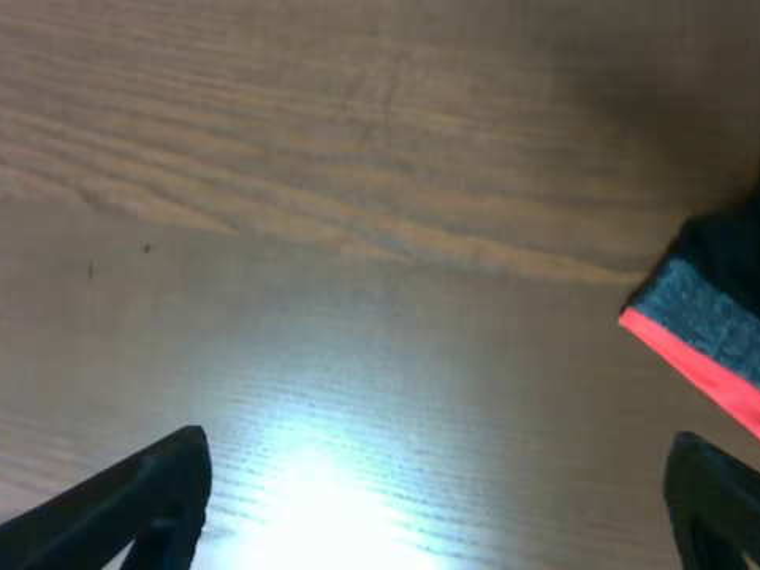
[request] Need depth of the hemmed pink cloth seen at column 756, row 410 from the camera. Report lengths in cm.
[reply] 28.2 centimetres.
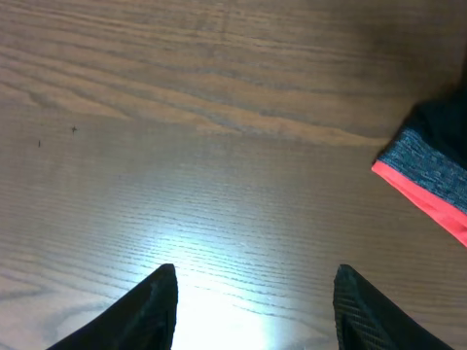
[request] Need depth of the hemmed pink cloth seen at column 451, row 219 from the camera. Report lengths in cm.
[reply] 27.7 centimetres.
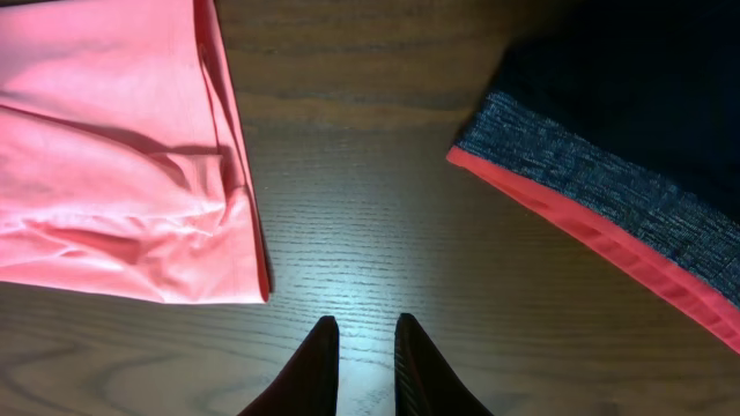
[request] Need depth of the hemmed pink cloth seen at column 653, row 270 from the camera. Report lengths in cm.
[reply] 21.9 centimetres.
